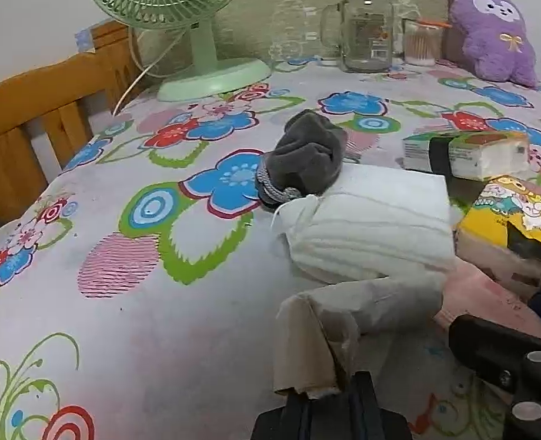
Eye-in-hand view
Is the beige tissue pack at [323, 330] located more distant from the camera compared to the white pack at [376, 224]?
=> No
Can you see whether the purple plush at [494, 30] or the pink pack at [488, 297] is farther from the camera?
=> The purple plush
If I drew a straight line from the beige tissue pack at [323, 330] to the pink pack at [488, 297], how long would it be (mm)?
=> 78 mm
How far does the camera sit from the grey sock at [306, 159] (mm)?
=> 177 mm
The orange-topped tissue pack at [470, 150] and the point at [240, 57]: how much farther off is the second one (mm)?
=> 433 mm
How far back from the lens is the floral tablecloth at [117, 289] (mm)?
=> 183 mm
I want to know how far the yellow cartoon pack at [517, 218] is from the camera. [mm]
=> 146 mm
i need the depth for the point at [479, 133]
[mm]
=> 192 mm
